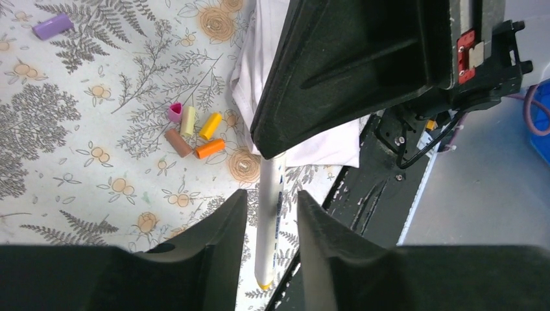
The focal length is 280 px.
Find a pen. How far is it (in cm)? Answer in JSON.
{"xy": [272, 166], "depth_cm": 14.0}
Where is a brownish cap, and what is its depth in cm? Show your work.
Position in the image: (182, 148)
Endpoints: (167, 131), (187, 154)
Apparent size = sqrt((187 - 167)**2 + (154 - 131)**2) = 30 px
True size ~ 3.1 cm
Distance from the camera = focal length * true size / apparent size = 280 * 3.1 / 30 = 28.9 cm
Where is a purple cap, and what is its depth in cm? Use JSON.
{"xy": [58, 24], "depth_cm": 25.9}
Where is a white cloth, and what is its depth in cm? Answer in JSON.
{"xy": [331, 148], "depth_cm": 33.8}
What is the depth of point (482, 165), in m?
0.492
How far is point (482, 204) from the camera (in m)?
0.474
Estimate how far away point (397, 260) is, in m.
0.034
